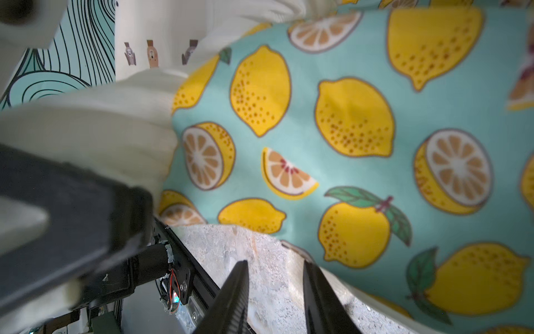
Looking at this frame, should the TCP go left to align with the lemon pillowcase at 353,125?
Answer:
no
